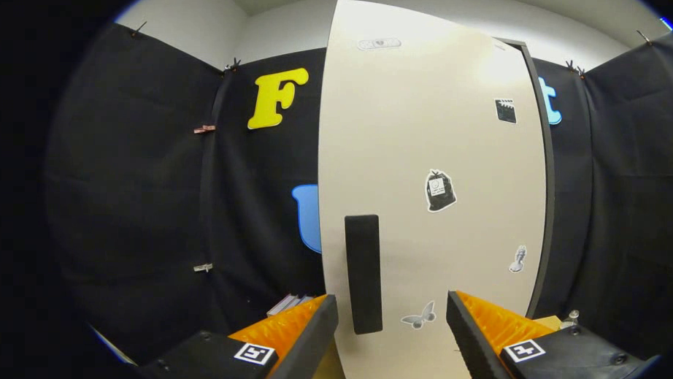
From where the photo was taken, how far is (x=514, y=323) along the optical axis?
0.074m

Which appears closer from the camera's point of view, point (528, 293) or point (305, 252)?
point (528, 293)

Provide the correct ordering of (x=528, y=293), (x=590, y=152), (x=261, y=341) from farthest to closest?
(x=590, y=152), (x=528, y=293), (x=261, y=341)

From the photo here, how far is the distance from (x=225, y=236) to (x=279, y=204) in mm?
335

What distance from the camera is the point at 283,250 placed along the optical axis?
0.957 metres

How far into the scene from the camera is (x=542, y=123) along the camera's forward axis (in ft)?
0.917

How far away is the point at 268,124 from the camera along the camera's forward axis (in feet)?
3.216

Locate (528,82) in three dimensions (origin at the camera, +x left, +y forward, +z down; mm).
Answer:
(-327, 283, -232)

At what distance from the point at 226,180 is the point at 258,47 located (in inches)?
32.82

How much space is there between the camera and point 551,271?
0.721 m

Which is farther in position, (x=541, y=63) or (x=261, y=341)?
(x=541, y=63)

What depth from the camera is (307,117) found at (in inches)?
36.90

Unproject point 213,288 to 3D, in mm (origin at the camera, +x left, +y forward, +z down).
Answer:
(630, 958, 525)

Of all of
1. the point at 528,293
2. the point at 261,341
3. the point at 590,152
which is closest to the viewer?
the point at 261,341

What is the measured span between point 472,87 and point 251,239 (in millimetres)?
996

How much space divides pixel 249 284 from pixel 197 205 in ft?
1.552

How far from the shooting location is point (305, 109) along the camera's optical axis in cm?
94.0

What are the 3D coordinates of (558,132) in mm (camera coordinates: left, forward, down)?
(-962, 693, -315)

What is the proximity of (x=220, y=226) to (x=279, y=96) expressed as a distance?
707 millimetres

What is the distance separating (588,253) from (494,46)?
117.8 cm

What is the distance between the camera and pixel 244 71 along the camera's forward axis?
103.7 cm

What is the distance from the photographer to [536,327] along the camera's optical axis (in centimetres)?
6.3
